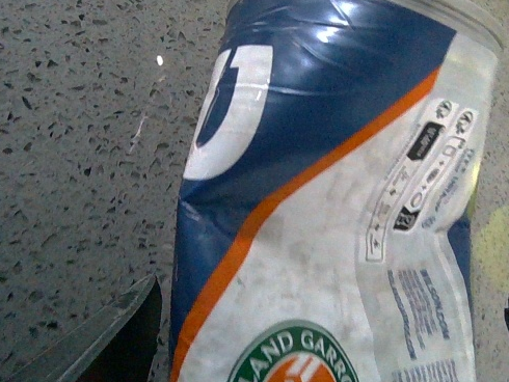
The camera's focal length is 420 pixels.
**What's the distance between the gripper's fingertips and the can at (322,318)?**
My estimate: 1.9 centimeters.

